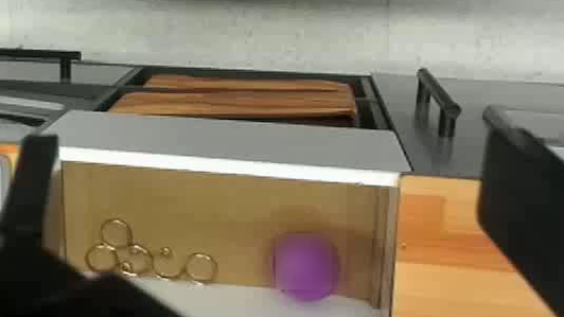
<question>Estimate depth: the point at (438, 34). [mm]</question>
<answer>1272mm.</answer>
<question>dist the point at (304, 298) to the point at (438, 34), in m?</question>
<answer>0.612m.</answer>
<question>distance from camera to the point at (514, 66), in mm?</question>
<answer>1276mm.</answer>
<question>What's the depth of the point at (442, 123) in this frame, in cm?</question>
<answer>86.5cm.</answer>
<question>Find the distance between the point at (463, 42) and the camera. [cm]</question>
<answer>127.3cm.</answer>
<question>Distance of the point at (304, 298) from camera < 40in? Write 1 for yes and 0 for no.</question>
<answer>1</answer>
